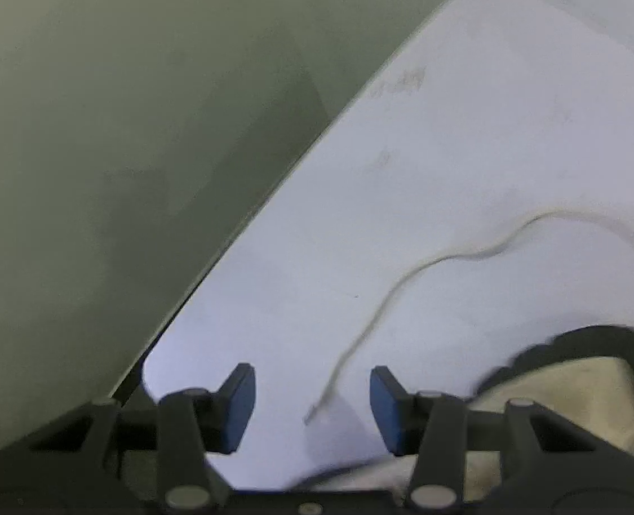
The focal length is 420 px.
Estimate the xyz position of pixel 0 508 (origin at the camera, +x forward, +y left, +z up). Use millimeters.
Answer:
(41, 48, -36)

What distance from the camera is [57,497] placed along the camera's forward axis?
0.047 metres

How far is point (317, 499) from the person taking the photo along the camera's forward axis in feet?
0.182

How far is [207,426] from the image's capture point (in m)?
0.093

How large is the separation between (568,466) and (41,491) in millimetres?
88

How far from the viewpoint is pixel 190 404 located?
0.292 feet

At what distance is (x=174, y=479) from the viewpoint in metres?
0.058

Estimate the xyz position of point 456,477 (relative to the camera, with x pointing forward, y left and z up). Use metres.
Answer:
(0.059, -0.023, -0.036)

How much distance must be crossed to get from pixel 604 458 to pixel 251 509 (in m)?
0.063

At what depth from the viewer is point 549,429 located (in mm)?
76

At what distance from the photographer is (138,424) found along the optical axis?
3.19 inches

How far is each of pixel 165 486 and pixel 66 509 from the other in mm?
17

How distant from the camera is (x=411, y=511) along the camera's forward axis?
52 mm

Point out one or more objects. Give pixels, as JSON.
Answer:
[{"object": "bench", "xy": [498, 133]}]
